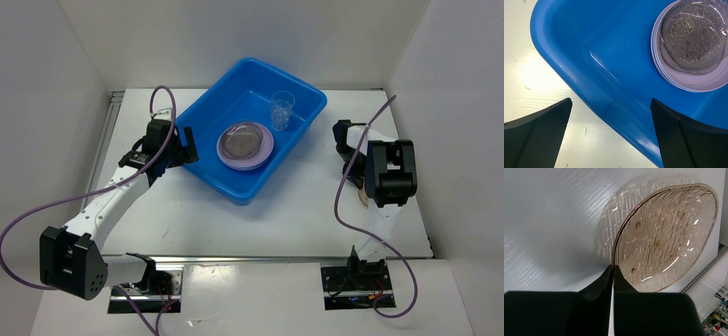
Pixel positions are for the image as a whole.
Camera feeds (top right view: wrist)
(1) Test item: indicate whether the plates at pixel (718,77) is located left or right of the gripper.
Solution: Right
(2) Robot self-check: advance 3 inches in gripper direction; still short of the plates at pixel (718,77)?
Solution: Yep
